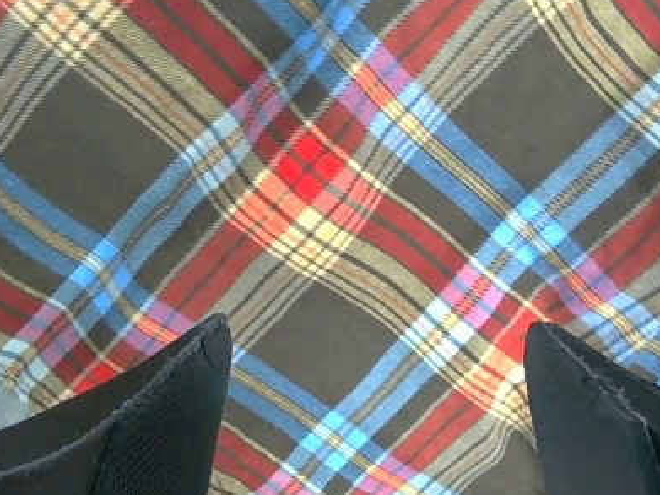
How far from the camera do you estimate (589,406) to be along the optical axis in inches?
3.93

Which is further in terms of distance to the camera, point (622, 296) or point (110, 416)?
point (622, 296)

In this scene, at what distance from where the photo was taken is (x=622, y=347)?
243mm

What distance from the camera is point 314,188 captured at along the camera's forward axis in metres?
0.223

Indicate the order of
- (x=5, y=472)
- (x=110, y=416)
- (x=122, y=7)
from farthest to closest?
(x=122, y=7) > (x=110, y=416) > (x=5, y=472)

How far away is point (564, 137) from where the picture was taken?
227 mm

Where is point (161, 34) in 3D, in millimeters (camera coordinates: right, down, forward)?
(-53, -67, 215)

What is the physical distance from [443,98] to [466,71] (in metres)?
0.012

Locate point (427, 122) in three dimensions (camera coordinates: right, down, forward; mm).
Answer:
(33, -42, 223)

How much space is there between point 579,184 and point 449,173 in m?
0.048

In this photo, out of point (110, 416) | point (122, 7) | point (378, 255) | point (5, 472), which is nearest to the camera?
point (5, 472)

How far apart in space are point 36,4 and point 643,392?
201 mm

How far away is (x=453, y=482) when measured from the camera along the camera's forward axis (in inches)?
10.76

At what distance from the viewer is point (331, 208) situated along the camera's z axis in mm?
227

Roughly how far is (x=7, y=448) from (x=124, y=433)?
0.55 inches

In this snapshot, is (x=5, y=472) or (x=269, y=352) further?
(x=269, y=352)

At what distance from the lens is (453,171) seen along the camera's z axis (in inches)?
9.11

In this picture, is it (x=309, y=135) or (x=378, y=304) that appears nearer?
(x=309, y=135)

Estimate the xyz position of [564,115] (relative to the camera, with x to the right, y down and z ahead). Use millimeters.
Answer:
(82, -46, 225)

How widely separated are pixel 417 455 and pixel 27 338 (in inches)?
6.03

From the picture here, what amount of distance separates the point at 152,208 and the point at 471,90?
11.5cm

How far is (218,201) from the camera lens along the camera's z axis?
227 millimetres

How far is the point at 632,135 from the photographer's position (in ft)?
0.733
